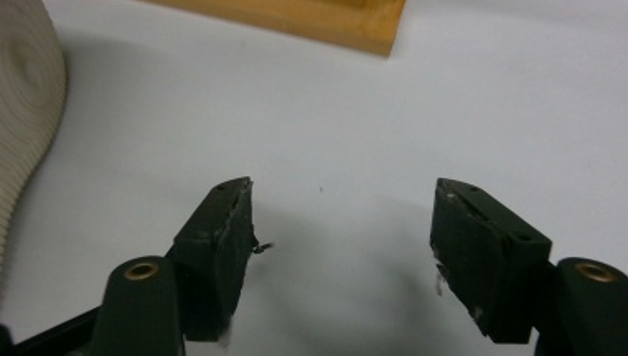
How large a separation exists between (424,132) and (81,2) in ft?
0.642

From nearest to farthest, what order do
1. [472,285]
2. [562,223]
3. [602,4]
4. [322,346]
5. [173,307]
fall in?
1. [173,307]
2. [472,285]
3. [322,346]
4. [562,223]
5. [602,4]

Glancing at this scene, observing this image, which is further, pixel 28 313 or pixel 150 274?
pixel 28 313

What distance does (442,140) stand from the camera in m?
0.142

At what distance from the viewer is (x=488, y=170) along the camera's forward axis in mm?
134

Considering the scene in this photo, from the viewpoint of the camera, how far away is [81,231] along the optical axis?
0.389ft

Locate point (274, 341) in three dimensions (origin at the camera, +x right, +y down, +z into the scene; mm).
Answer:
(-11, 46, 100)

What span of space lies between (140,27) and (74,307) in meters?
0.141

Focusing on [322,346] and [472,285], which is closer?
[472,285]

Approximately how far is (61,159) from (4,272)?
4.5 cm

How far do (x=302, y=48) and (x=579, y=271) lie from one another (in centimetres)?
14.6

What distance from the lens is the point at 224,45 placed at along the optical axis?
17.5cm

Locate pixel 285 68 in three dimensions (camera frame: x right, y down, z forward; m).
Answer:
(-0.013, -0.050, 0.165)

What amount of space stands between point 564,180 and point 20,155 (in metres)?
0.192

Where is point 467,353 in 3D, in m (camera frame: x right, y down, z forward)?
(0.043, 0.049, 0.099)

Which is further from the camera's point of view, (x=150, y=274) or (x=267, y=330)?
(x=267, y=330)

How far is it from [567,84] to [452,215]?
123mm

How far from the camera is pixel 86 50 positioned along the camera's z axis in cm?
17.2

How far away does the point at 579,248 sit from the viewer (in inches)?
4.59

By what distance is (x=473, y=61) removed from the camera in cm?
16.9

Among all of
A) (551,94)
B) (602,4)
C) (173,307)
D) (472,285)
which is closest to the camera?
(173,307)

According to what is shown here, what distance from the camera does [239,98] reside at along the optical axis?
0.507 ft

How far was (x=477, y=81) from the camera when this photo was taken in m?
0.162
